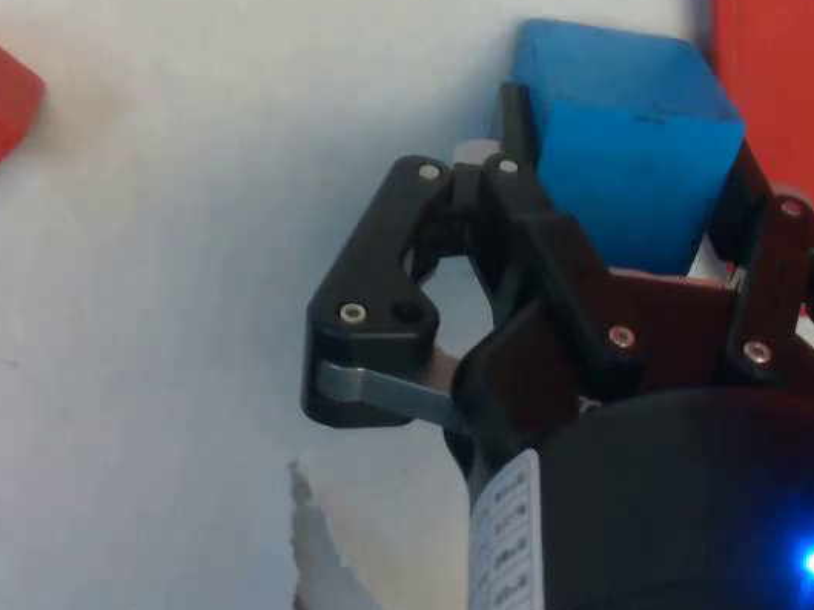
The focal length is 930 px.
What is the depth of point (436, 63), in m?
0.264
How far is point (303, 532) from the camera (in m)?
0.373
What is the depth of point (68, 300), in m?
0.292
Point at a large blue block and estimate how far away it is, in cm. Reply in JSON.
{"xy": [639, 131], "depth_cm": 20.4}
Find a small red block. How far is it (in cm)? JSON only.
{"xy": [14, 85], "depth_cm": 23.6}
